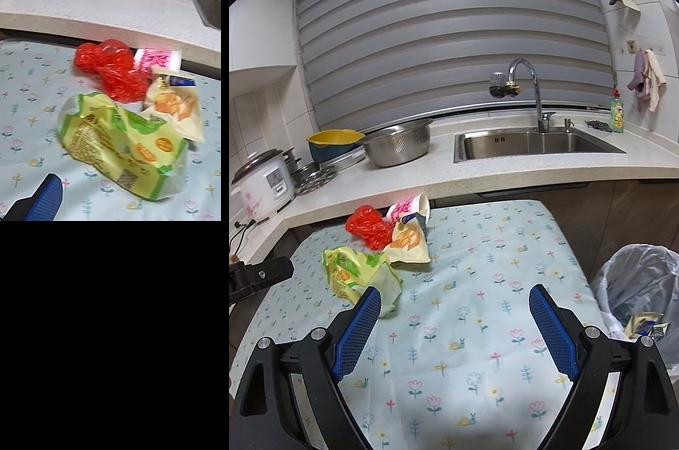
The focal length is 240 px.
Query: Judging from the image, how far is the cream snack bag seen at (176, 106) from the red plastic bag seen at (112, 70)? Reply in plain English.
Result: About 4.5 in apart.
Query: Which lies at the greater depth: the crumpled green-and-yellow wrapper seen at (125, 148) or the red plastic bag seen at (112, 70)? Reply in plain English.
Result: The red plastic bag sits farther back.
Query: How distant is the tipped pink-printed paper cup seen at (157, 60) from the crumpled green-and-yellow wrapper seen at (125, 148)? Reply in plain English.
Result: Approximately 8.6 in.
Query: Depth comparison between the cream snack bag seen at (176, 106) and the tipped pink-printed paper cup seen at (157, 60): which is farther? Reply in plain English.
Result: The tipped pink-printed paper cup sits farther back.
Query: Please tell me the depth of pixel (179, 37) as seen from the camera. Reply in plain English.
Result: 17.2 in, roughly.
